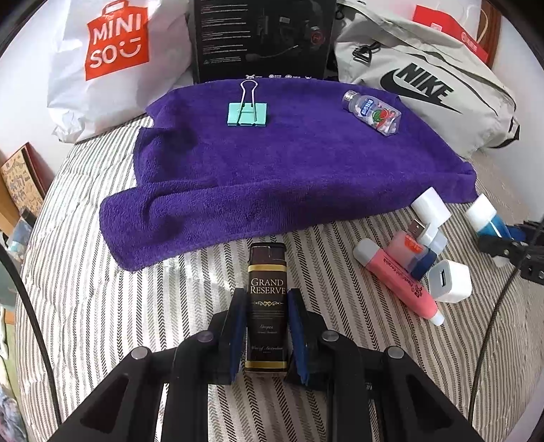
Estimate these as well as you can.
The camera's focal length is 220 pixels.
Q1. Does the camera see the teal binder clip at (x=248, y=113) from a shorter distance than the spot at (x=267, y=277)?
A1. no

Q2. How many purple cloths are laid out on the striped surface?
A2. There is one purple cloth.

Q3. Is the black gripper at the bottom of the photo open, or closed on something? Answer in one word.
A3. Closed

Q4. Work out how far the pink tube at (x=397, y=280) is from the surface at (x=241, y=198). Give it in cm.
A4. about 11.3 centimeters

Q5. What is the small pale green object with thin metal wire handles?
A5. A binder clip

